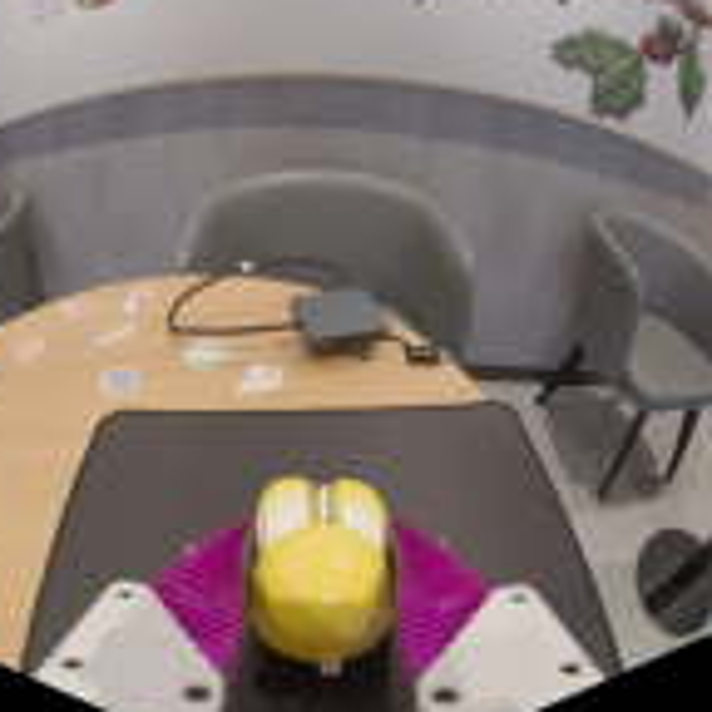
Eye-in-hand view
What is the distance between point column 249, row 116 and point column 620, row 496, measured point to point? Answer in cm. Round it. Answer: 169
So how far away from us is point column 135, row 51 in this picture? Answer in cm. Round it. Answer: 91
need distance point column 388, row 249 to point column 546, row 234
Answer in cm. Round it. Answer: 65
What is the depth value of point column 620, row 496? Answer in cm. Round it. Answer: 122
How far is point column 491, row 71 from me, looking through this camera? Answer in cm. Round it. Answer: 99
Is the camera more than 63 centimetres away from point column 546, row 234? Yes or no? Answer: Yes.
